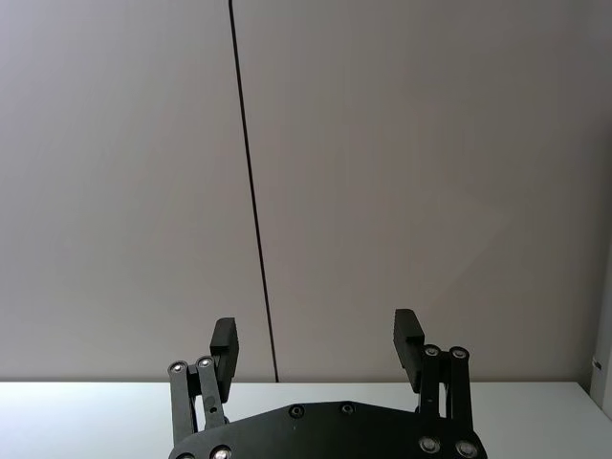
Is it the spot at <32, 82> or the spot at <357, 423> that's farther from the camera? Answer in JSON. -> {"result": "spot at <32, 82>"}
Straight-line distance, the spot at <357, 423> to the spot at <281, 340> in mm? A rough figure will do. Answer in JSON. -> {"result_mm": 470}
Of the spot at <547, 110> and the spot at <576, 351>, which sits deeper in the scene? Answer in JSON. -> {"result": "spot at <576, 351>"}
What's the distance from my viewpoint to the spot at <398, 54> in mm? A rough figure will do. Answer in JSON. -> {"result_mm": 429}
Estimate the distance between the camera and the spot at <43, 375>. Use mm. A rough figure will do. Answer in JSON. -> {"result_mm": 623}
